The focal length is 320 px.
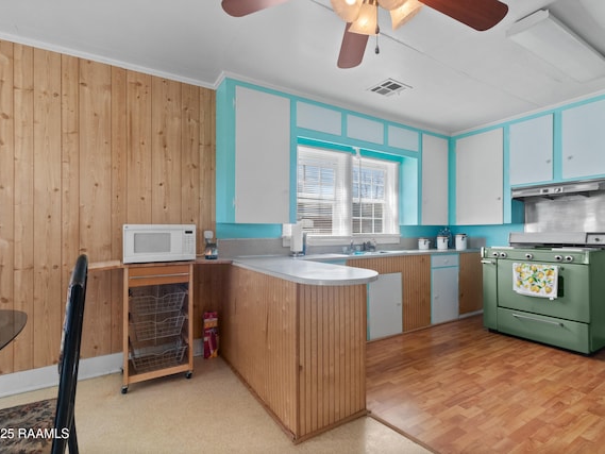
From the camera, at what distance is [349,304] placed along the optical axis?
6.67 ft

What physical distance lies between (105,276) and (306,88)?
8.36ft

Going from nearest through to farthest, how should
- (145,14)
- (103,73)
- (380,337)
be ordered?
(145,14)
(103,73)
(380,337)

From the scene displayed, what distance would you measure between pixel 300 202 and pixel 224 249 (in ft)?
3.48

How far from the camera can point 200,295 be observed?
317 centimetres

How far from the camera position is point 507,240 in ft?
13.8

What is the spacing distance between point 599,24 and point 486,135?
6.86 ft

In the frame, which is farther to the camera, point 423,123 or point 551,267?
point 423,123

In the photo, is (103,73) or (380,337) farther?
(380,337)

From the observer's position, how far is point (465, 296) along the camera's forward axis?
14.1 feet

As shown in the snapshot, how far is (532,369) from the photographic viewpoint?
105 inches

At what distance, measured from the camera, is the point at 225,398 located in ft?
7.61

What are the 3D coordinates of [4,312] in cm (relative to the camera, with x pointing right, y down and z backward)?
(-139, 40, -158)

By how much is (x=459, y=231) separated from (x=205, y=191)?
3.77 meters

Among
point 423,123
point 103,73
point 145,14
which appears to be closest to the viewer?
point 145,14

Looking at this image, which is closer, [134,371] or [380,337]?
[134,371]

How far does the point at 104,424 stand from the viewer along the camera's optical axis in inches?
80.2

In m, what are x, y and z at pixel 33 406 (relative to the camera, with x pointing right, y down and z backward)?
(-1.05, 0.70, -1.31)

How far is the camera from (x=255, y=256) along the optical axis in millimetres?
3300

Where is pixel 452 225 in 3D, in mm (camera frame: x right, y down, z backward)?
(2324, -15, -4906)

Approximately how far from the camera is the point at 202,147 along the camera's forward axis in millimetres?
3214

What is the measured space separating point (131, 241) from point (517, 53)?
341cm

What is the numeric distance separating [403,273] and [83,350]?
3.13 metres
